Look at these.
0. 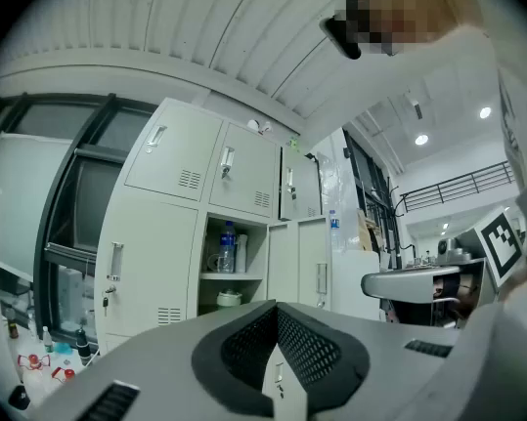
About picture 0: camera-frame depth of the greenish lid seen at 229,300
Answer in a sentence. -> The greenish lid seen at 229,300 has a depth from the camera of 46.0 cm.
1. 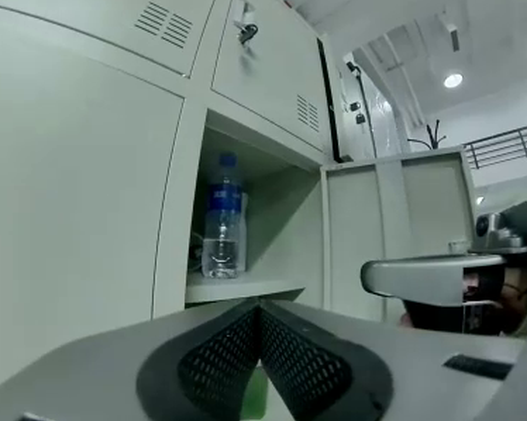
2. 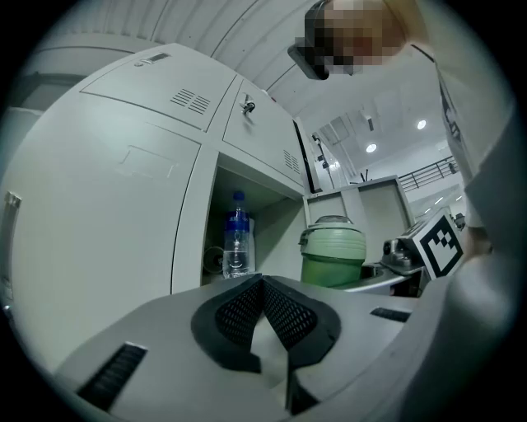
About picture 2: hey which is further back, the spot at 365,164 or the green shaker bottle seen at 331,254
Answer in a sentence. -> Given the spot at 365,164 and the green shaker bottle seen at 331,254, the farther one from the lens is the spot at 365,164.
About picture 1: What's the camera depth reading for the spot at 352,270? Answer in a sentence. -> The camera is separated from the spot at 352,270 by 33.9 cm.
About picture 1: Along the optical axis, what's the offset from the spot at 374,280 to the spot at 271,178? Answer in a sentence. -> Compared with the spot at 374,280, the spot at 271,178 is farther from the lens by 37.3 cm.
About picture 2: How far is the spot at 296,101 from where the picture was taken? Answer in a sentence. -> The distance from the camera to the spot at 296,101 is 120.1 cm.
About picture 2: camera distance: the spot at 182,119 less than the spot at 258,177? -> yes
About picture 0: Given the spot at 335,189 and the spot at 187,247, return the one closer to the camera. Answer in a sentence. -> The spot at 335,189 and the spot at 187,247 differ in depth, and the closer of them is the spot at 187,247.
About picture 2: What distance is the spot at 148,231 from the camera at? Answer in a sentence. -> The distance between the lens and the spot at 148,231 is 9.5 cm.
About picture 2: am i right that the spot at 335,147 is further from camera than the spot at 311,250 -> yes
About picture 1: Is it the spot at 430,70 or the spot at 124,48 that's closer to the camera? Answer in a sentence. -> Checking the spot at 430,70 against the spot at 124,48, the one with less depth is the spot at 124,48.
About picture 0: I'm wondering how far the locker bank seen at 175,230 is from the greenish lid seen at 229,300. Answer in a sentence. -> Going straight from the greenish lid seen at 229,300 to the locker bank seen at 175,230 covers 29.5 cm.
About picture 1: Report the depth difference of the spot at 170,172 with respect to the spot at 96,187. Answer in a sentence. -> Relative to the spot at 96,187, the spot at 170,172 is further back by 4.6 cm.
